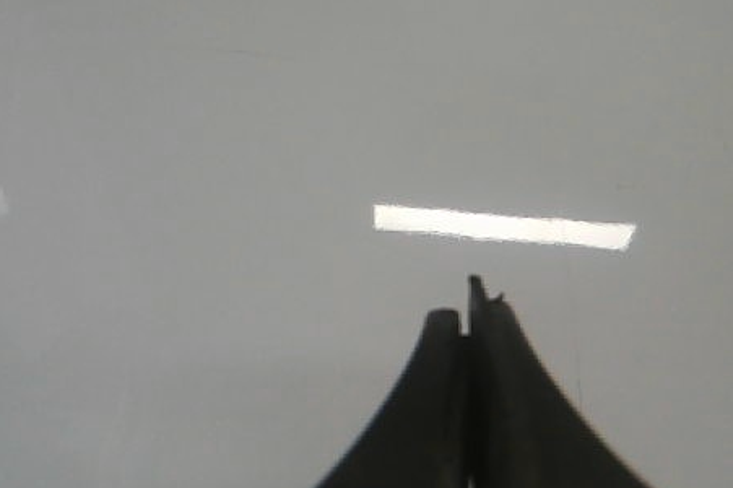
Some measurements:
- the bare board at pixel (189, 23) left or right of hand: Left.
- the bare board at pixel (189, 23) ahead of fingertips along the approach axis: 29 cm.
